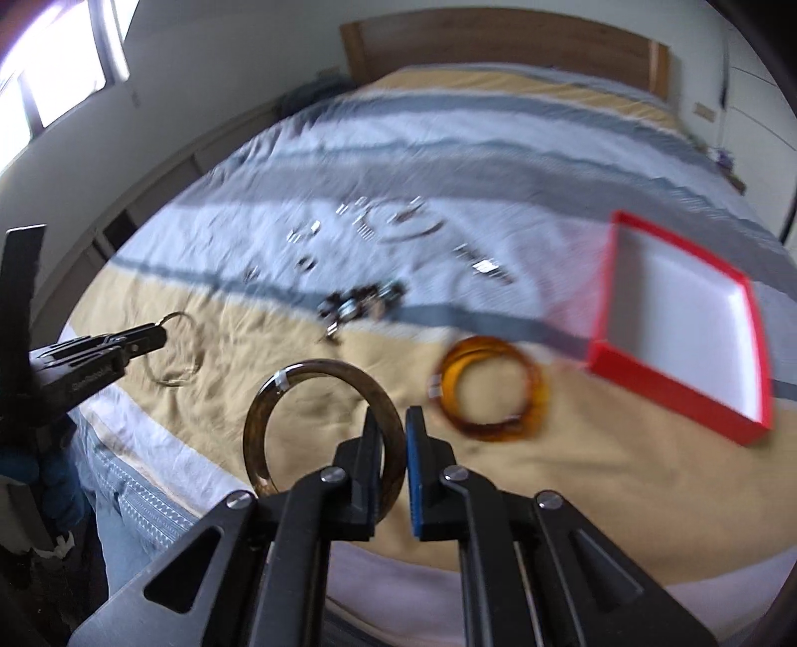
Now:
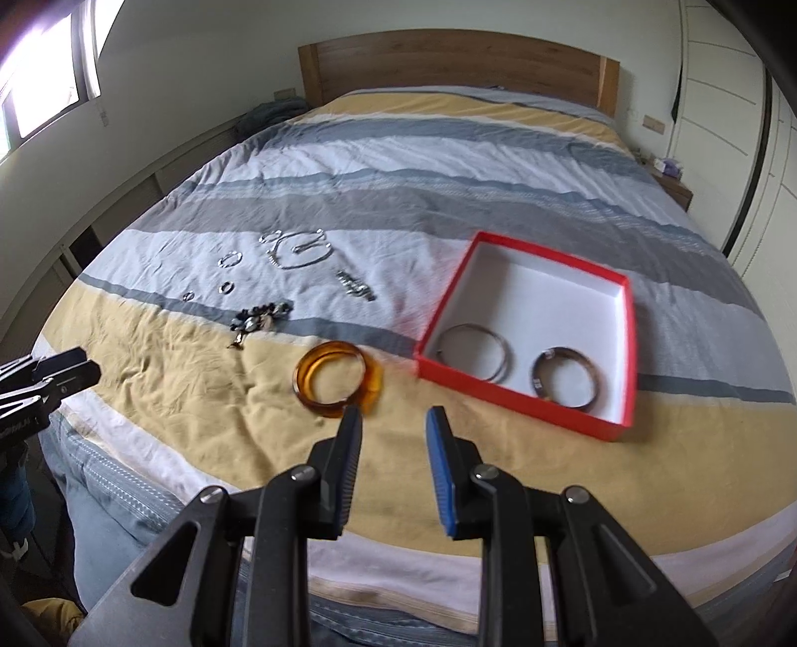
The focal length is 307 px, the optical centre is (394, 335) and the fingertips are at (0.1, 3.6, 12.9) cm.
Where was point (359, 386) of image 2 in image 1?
[523, 398]
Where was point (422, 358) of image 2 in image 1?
[602, 356]
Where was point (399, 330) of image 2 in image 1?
[551, 323]
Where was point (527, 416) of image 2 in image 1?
[697, 424]
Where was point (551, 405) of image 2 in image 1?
[720, 412]
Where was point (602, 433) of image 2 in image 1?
[749, 441]
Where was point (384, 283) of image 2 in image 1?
[521, 263]
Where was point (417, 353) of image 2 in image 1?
[593, 351]
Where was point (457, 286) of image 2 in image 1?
[612, 272]
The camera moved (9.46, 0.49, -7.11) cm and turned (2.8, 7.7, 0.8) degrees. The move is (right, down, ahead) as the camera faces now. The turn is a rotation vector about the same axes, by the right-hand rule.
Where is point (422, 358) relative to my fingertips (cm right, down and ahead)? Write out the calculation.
Match in image 1: (602, 356)
Lens distortion: too large to triangulate
Depth by eye ≈ 26.1 cm
Right of the camera = (x - centre x) × depth / focal length = (422 - 394) × 26.1 / 307 = 2.4 cm
Down from the camera = (y - centre y) × depth / focal length = (358 - 335) × 26.1 / 307 = 2.0 cm
Offset = (right, down, depth) - fingertips = (2.4, 2.0, 26.1) - (0.1, 3.6, 12.9) = (2.3, -1.6, 13.2) cm
If I closed now, would that point be between the fingertips? no
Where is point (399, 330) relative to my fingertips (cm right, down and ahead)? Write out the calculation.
Match in image 1: (551, 323)
Lens distortion: too large to triangulate
Depth by eye ≈ 31.6 cm
Right of the camera = (x - centre x) × depth / focal length = (399 - 394) × 31.6 / 307 = 0.5 cm
Down from the camera = (y - centre y) × depth / focal length = (330 - 335) × 31.6 / 307 = -0.5 cm
Offset = (right, down, depth) - fingertips = (0.5, -0.5, 31.6) - (0.1, 3.6, 12.9) = (0.4, -4.1, 18.7) cm
If I closed now, would that point be between the fingertips? no
